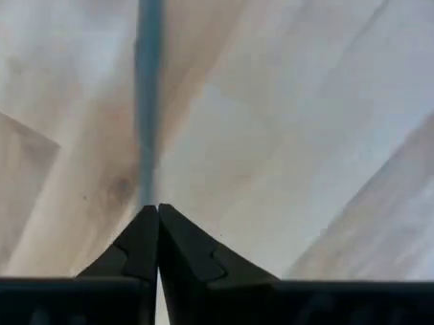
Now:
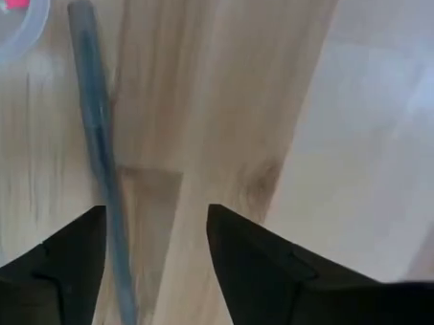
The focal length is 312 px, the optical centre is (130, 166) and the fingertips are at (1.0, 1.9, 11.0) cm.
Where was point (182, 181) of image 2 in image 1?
[58, 153]
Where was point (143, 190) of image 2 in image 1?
[26, 148]
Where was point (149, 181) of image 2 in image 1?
[33, 141]
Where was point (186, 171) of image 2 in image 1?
[63, 147]
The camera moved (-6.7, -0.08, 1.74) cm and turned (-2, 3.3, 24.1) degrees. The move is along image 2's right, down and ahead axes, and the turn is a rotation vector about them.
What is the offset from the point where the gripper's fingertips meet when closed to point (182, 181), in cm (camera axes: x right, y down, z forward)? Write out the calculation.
In image 1: (58, 153)
Lens distortion: small
With the camera's turn undone = (58, 153) rotated by (2, -3.3, -24.1) degrees = (38, 177)
Parallax in x = 38 - 182 = -144 px
Pixels from centre = 38 - 130 = -92 px
Depth = (focal length * move right - pixels from centre * move ahead) / parallax = (312 * (-6.7) - (-92) * 1.74) / (-144) = (-2090.4 - (-160.08)) / (-144) = -1930.32 / (-144) = 13.4 cm
Right of the camera = (x - centre x) * depth / focal length = (182 - 130) * 13.4 / 312 = 2.2 cm
Down from the camera = (y - centre y) * depth / focal length = (181 - 166) * 13.4 / 312 = 0.6 cm
Offset = (right, down, depth) - fingertips = (2.2, 0.6, 13.4) - (1.0, 1.9, 11.0) = (1.2, -1.3, 2.4) cm
Between the fingers? no
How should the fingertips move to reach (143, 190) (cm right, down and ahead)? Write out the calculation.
In image 1: (26, 148)
Lens distortion: small
With the camera's turn undone = (26, 148) rotated by (2, -3.3, -24.1) degrees = (6, 186)
Parallax in x = 6 - 143 = -137 px
Pixels from centre = 6 - 130 = -124 px
Depth = (focal length * move right - pixels from centre * move ahead) / parallax = (312 * (-6.7) - (-124) * 1.74) / (-137) = (-2090.4 - (-215.76)) / (-137) = -1874.64 / (-137) = 13.7 cm
Right of the camera = (x - centre x) * depth / focal length = (143 - 130) * 13.7 / 312 = 0.6 cm
Down from the camera = (y - centre y) * depth / focal length = (190 - 166) * 13.7 / 312 = 1.1 cm
Offset = (right, down, depth) - fingertips = (0.6, 1.1, 13.7) - (1.0, 1.9, 11.0) = (-0.4, -0.8, 2.7) cm
Between the fingers? no
